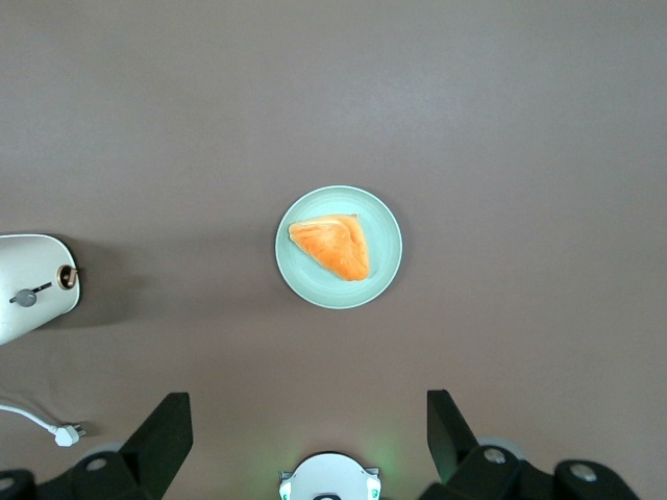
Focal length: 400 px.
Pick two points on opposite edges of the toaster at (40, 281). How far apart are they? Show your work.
Physical size ≈ 14.2 cm
Edges: (40, 234), (40, 325)
Size in the image = 325 - 234 = 91 px
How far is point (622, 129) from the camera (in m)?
0.619
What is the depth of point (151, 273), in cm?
66.3
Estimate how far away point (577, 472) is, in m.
0.088
